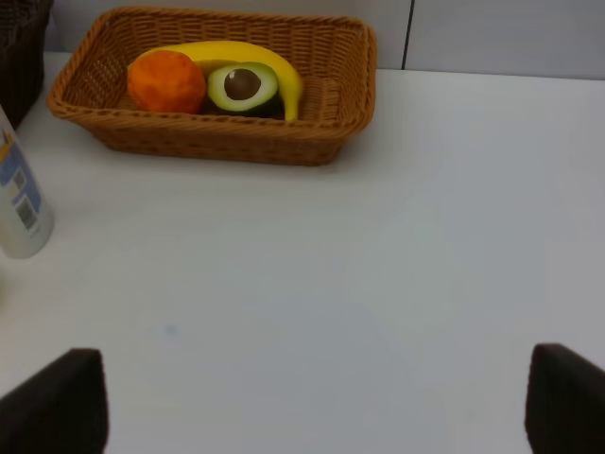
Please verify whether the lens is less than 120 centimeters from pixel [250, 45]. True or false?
True

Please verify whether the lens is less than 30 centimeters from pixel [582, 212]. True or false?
False

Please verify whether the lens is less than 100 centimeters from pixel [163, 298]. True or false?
True

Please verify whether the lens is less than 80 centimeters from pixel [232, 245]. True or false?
True

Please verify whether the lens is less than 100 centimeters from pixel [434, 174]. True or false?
True

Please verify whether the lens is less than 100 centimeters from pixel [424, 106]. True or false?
True

